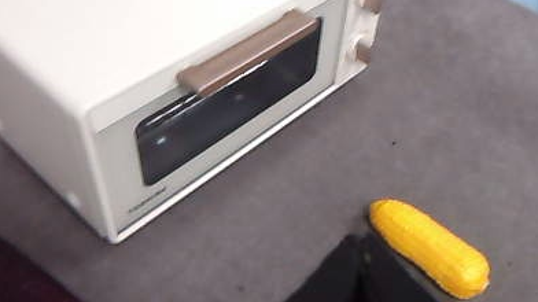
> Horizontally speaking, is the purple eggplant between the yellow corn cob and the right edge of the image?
no
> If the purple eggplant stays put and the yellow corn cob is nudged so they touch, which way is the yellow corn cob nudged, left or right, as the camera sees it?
left
